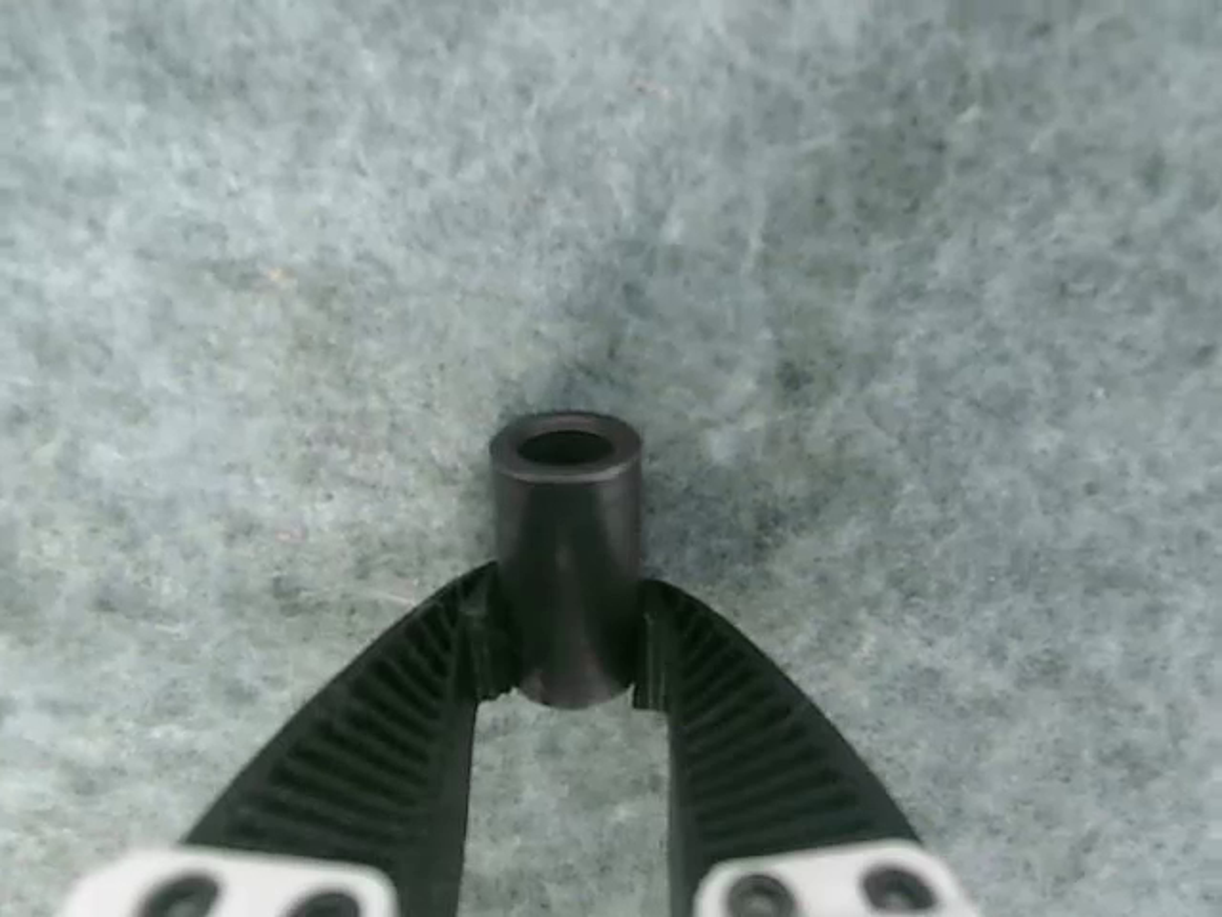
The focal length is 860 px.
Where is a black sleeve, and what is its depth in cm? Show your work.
Location: (568, 545)
Endpoints: (566, 411), (566, 707)
Size in pixels = 707 - 411 = 296 px
Physical size ~ 3.9 cm
Distance = focal length * physical size / size in pixels = 860 * 3.9 / 296 = 11.3 cm
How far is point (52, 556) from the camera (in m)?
0.123
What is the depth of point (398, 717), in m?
0.095
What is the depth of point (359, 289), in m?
0.113
